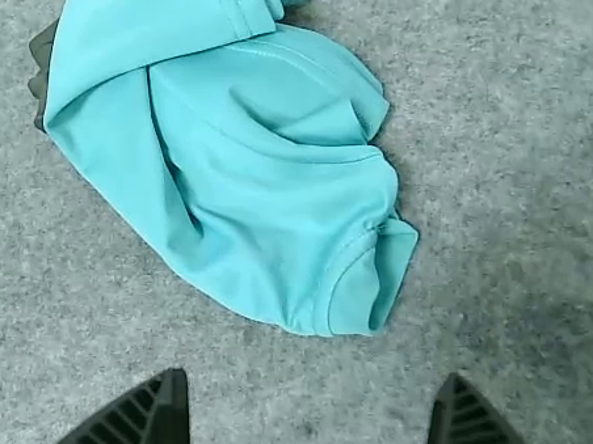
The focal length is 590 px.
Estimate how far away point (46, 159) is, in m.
0.354
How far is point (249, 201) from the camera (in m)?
0.280
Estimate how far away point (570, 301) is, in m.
0.266
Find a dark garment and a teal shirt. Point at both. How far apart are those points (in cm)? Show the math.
Dark garment: pixel (45, 50), depth: about 33.0 cm
Teal shirt: pixel (239, 170), depth: about 27.3 cm
Difference in the image plane: about 13.2 cm
Depth difference = 33.0 - 27.3 = 5.7 cm
Distance = sqrt(difference in the image plane^2 + depth difference^2) = sqrt(13.2^2 + 5.7^2) = 14.4 cm
